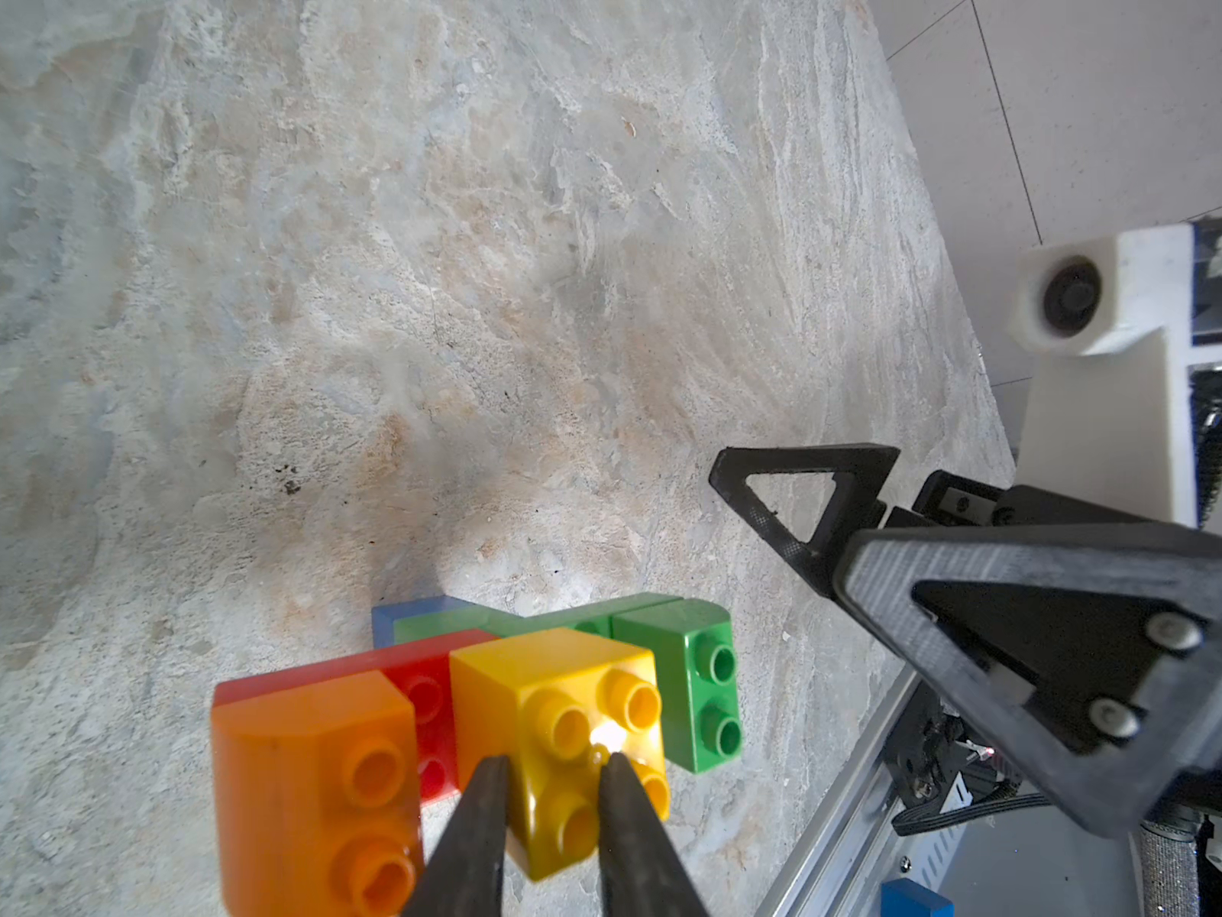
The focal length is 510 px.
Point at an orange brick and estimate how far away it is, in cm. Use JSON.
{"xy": [313, 750], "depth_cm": 7.2}
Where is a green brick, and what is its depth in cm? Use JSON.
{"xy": [685, 632], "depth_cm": 12.2}
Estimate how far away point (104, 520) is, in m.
0.164
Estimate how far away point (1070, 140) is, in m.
0.443
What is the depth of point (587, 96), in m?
0.280
